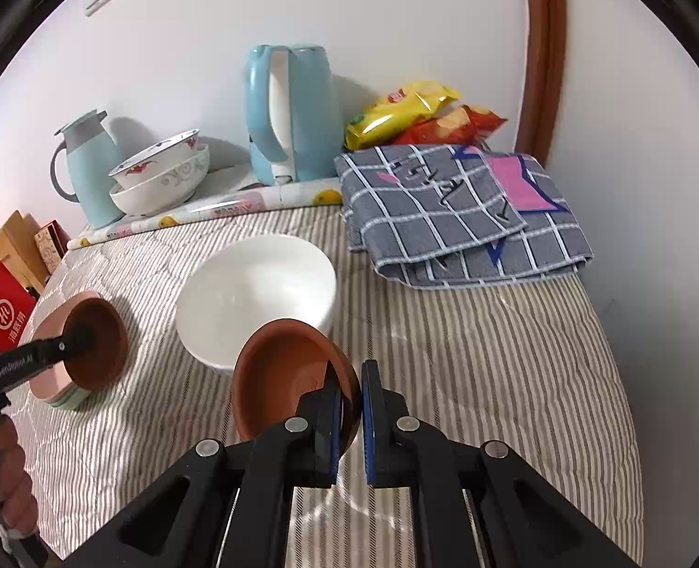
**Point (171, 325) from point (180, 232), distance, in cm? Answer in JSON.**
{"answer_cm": 17}

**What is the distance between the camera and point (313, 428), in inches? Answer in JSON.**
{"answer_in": 3}

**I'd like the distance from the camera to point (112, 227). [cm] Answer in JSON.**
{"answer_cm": 37}

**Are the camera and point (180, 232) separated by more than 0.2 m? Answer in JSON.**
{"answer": true}

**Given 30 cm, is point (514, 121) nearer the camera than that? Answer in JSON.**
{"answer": false}

